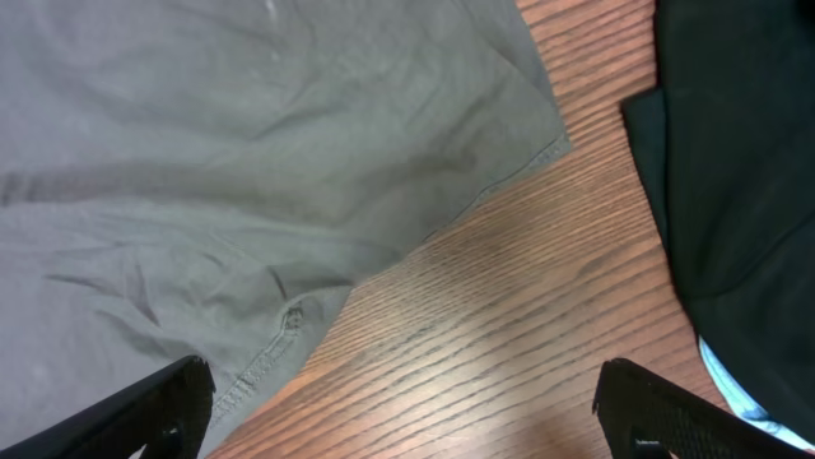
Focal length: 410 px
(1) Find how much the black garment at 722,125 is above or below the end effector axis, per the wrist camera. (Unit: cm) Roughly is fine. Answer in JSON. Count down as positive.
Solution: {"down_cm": -3}
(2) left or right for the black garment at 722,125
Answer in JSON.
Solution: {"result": "right"}
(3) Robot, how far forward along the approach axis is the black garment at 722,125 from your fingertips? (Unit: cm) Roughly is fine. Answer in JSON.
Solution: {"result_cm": 15}
